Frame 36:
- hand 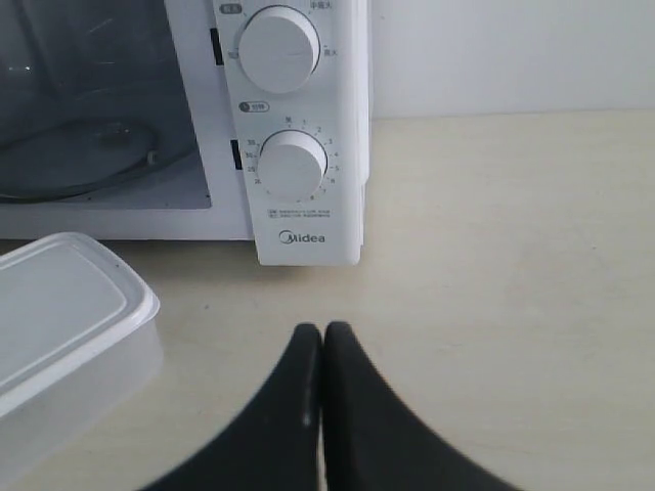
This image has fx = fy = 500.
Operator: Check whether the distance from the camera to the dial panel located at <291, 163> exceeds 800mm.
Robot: No
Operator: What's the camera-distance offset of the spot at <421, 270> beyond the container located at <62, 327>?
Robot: 92mm
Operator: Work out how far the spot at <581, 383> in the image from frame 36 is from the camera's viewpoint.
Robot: 303mm
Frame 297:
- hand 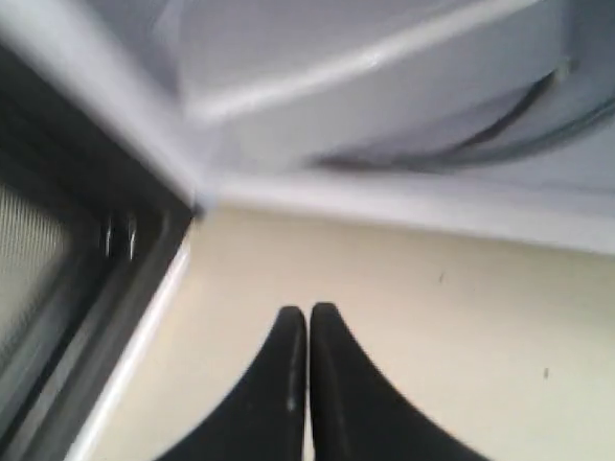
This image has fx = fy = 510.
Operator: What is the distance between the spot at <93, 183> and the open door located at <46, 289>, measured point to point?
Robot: 58mm
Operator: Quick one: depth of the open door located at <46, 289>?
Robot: 265mm
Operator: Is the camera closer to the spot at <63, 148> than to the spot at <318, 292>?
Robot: Yes
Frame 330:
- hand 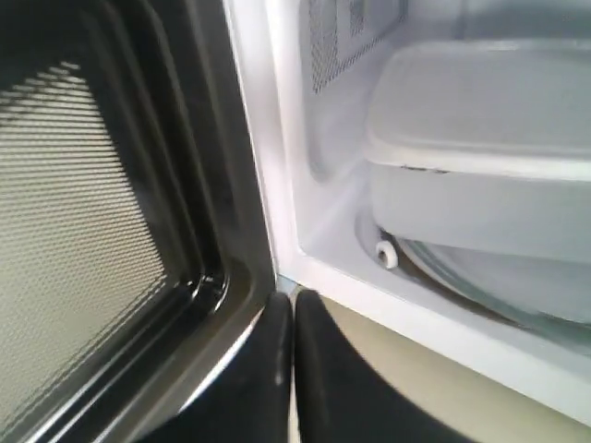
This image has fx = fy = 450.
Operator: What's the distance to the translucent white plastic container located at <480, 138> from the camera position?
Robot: 235mm
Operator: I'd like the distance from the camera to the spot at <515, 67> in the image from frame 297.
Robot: 251mm
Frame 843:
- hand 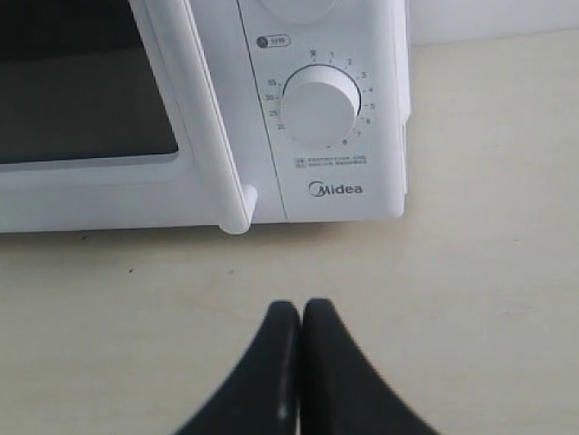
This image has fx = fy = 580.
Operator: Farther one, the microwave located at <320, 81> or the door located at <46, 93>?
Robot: The door
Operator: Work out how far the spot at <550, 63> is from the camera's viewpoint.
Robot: 539mm
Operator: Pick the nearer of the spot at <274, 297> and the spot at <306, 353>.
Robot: The spot at <306, 353>
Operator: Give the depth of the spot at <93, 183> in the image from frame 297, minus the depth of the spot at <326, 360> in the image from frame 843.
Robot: 182mm
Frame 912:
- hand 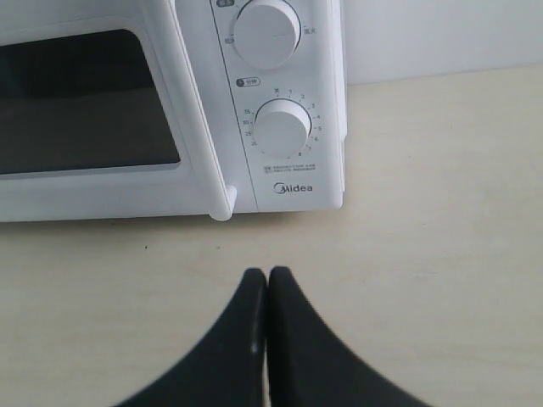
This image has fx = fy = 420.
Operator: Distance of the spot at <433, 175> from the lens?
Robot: 422mm
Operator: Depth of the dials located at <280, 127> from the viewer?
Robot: 324mm
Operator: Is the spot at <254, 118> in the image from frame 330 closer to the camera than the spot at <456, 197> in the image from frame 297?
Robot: Yes
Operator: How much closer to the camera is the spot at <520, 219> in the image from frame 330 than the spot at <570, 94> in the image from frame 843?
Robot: 256mm
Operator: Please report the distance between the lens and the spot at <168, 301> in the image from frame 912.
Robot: 347mm
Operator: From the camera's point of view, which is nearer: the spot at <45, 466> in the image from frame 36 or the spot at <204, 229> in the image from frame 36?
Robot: The spot at <45, 466> in the image from frame 36
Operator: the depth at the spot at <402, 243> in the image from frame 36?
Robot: 428mm
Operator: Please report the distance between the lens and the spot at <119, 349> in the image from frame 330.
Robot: 220mm
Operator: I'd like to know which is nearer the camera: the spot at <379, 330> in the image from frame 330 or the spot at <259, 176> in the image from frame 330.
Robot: The spot at <259, 176> in the image from frame 330
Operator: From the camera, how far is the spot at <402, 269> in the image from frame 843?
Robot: 364mm
